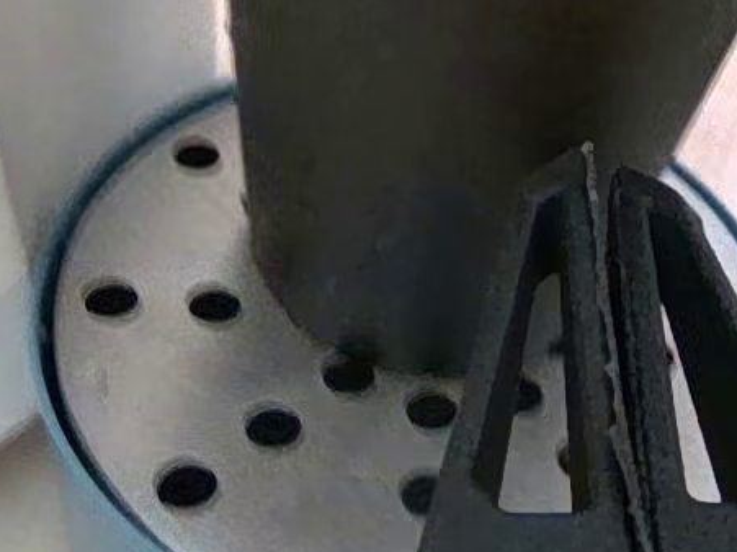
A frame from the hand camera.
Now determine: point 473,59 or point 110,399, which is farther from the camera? point 110,399
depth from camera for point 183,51 19.9 cm
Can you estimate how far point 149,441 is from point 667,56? 9.2 cm
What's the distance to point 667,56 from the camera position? 12.4 cm
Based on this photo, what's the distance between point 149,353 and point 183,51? 6.2 cm
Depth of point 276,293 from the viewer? 17.6 cm
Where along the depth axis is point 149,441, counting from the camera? 16.0 cm
